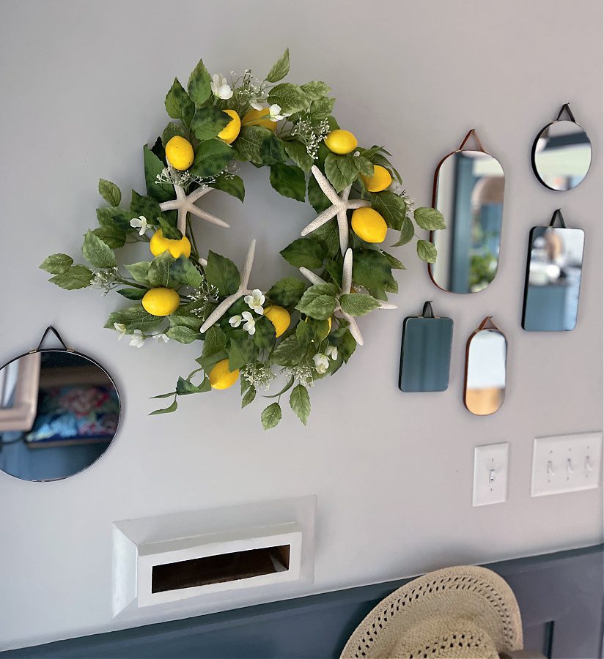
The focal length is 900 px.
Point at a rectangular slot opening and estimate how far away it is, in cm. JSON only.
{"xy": [220, 568], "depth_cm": 156.4}
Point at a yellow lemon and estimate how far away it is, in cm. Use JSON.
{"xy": [169, 245], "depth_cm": 140.2}
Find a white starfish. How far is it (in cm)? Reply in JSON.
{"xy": [345, 292], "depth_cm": 149.4}
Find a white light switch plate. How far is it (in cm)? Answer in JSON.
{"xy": [490, 474], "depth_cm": 178.0}
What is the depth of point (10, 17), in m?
1.383
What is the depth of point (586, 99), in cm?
176.0
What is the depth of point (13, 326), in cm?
143.2
